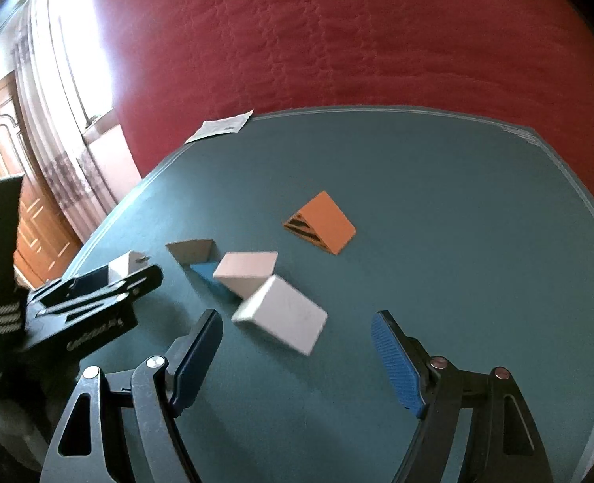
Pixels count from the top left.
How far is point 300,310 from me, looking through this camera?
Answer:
0.133 m
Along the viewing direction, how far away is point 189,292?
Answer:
0.176 m
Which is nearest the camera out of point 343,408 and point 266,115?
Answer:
point 343,408
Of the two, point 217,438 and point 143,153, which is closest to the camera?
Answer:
point 217,438
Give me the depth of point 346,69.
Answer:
0.402 m
